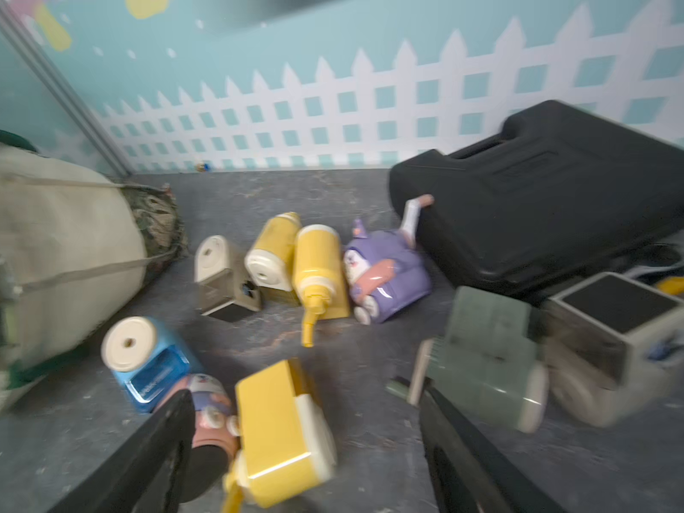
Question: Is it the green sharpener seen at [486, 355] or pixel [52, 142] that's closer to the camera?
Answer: green sharpener seen at [486, 355]

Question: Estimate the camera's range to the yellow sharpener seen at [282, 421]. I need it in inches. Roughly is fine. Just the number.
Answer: 9

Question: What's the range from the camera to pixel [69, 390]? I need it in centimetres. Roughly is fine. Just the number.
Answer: 33

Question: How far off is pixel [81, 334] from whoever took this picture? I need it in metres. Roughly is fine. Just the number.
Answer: 0.31

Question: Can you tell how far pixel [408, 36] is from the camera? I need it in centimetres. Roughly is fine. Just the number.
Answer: 39

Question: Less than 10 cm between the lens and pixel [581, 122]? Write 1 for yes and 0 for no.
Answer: 0

